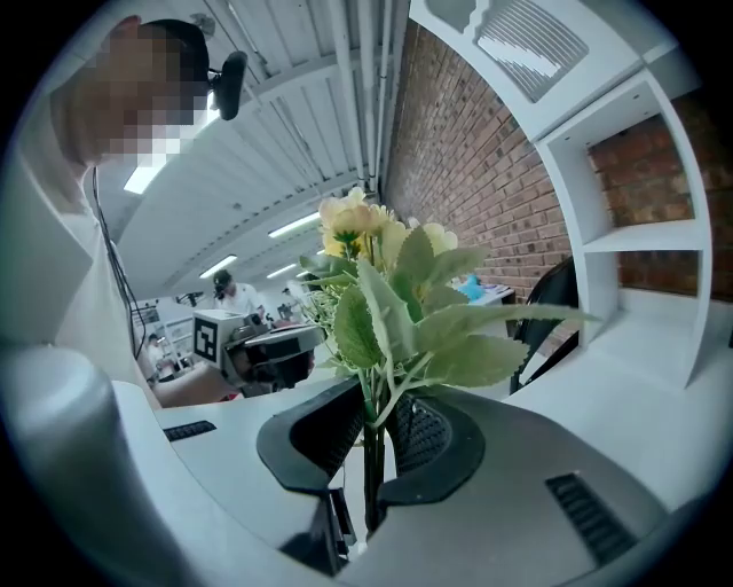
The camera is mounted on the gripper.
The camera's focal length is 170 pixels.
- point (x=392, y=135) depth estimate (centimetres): 155.3
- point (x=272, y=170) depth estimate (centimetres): 183.9
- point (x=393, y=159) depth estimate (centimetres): 186.3
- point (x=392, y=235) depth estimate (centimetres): 11.0
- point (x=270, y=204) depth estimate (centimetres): 258.9
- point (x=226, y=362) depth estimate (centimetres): 18.6
